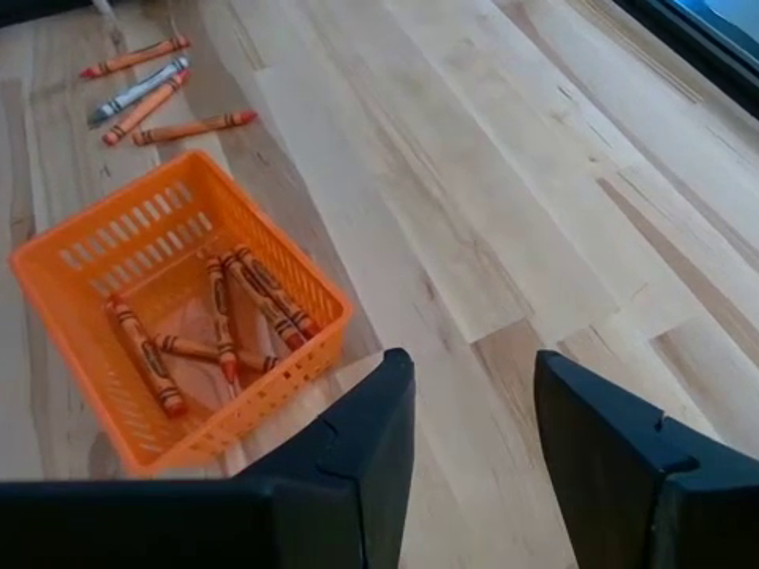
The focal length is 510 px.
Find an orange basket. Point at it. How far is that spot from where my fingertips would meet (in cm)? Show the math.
Where the fingertips would meet: pixel (483, 371), depth: about 10.9 cm
Orange basket: pixel (179, 308), depth: about 30.3 cm
Ahead = object depth - fingertip depth = 30.3 - 10.9 = 19.4 cm
Right of the fingertips: about -16.1 cm
Down from the fingertips: about -0.4 cm
Straight-line distance = sqrt(ahead^2 + right^2 + down^2) = sqrt(19.4^2 + (-16.1)^2 + (-0.4)^2) = 25.2 cm
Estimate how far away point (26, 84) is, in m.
0.419
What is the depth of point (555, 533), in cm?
23.9
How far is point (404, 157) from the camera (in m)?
0.366
